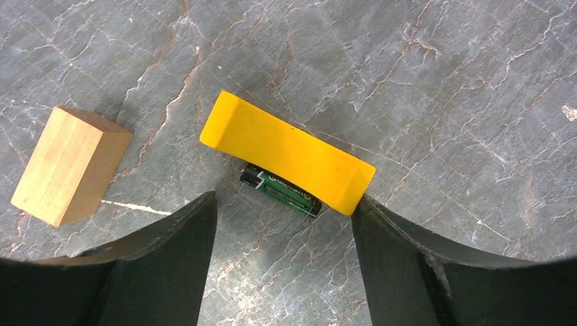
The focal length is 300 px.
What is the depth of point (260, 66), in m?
0.149
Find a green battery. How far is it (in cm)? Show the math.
Pixel: (265, 181)
Edges: (242, 170), (319, 209)
Size in the image = √((319 − 242)² + (209 − 170)²) = 86 px
Physical size ≈ 4.3 cm
Distance from the camera = focal length × physical size ÷ size in the image = 300 × 4.3 ÷ 86 = 15.0 cm
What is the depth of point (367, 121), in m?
0.150
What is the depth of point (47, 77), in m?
0.151
